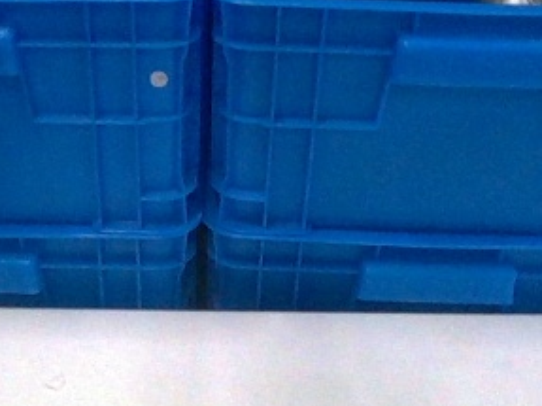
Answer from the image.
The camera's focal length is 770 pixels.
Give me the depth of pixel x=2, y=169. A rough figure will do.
18 inches
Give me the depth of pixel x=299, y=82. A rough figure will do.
18 inches
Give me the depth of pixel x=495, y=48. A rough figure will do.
17 inches
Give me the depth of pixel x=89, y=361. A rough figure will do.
18 inches
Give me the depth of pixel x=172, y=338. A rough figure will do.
19 inches
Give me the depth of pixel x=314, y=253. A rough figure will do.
20 inches
